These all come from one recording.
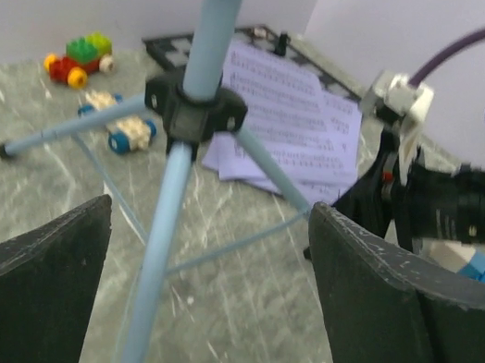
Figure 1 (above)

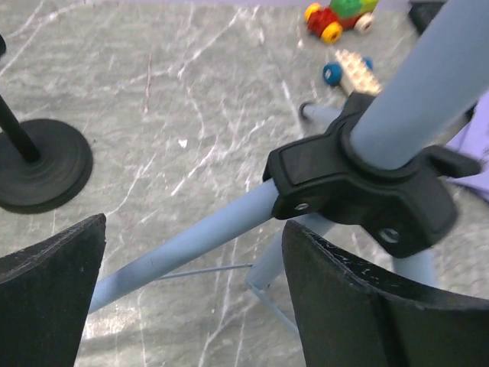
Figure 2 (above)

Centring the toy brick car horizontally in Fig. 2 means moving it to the left.
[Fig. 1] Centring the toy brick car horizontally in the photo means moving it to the right.
